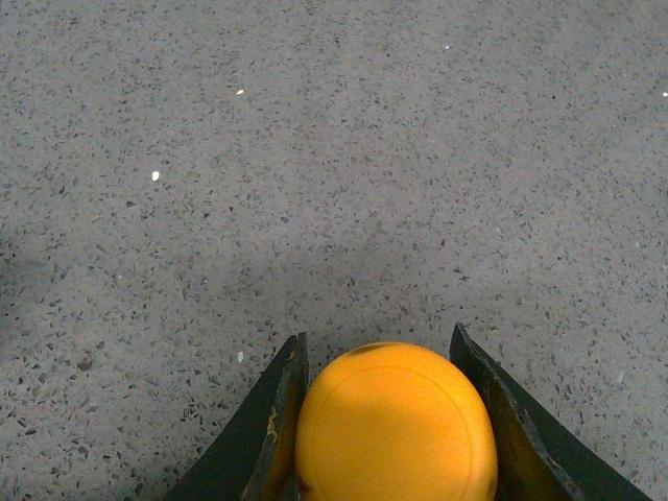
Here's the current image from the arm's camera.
the point at column 117, row 214 depth from viewpoint (millimetres) ... 166
the point at column 397, row 118 depth from viewpoint (millimetres) ... 210
the point at column 46, row 303 depth from viewpoint (millimetres) ... 148
the point at column 643, row 174 depth from viewpoint (millimetres) ... 214
the point at column 412, row 284 depth from viewpoint (millimetres) ... 170
the point at column 575, row 200 depth from viewpoint (millimetres) ... 200
depth reading for the point at column 89, row 424 (millimetres) ... 133
the point at column 575, row 200 ↔ the point at column 643, row 174 distance (millimetres) ... 48
